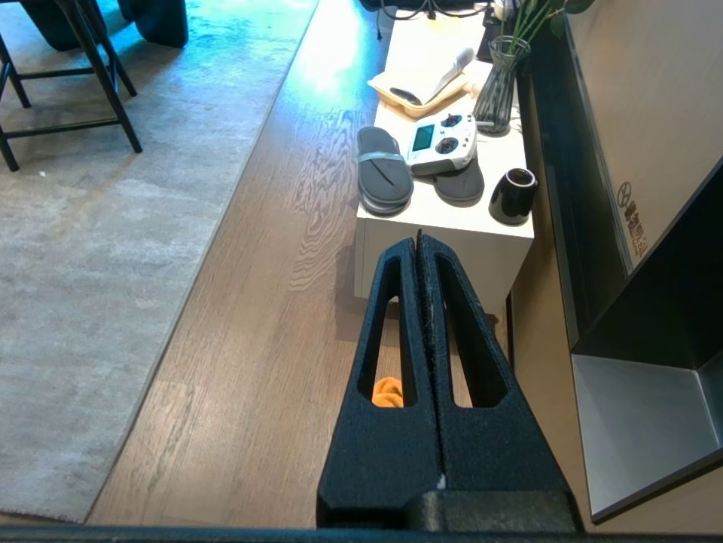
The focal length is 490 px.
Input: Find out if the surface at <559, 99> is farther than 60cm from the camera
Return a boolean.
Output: true
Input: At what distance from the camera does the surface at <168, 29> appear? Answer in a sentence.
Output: It's roughly 211.1cm from the lens.
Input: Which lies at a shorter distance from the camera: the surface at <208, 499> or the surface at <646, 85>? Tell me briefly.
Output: Going with the surface at <646, 85>.
